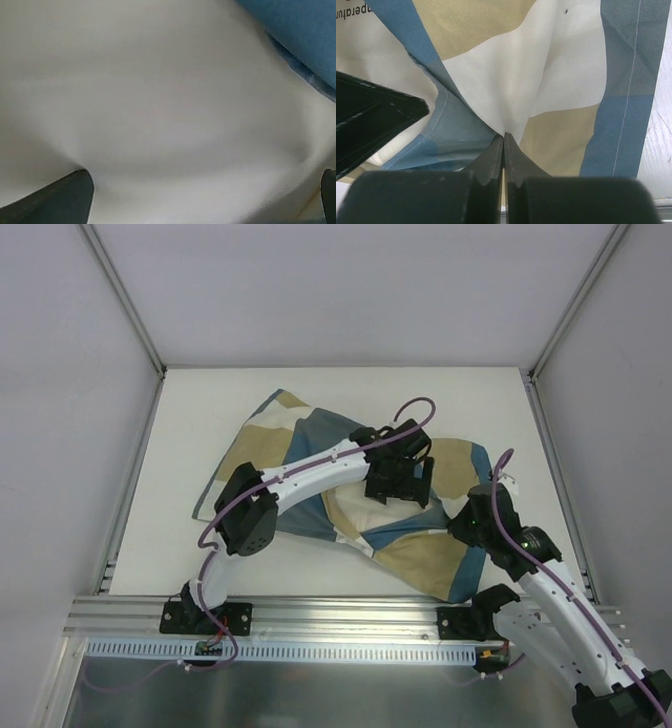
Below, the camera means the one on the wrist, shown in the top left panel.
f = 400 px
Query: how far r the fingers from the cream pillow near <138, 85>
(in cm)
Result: 4.2 cm
